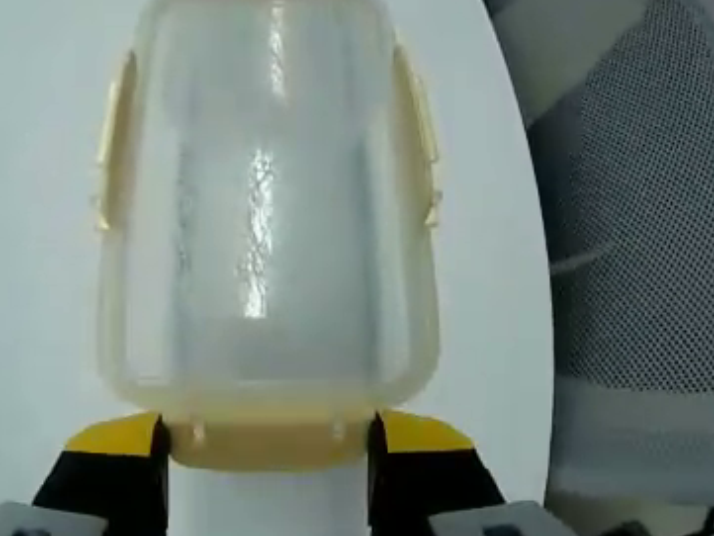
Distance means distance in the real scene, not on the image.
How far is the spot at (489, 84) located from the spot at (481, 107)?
2.6 cm.
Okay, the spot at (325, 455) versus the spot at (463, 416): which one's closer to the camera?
The spot at (325, 455).
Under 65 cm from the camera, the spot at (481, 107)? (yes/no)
Yes.
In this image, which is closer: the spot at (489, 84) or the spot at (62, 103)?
The spot at (62, 103).
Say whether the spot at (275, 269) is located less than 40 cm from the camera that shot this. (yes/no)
Yes.
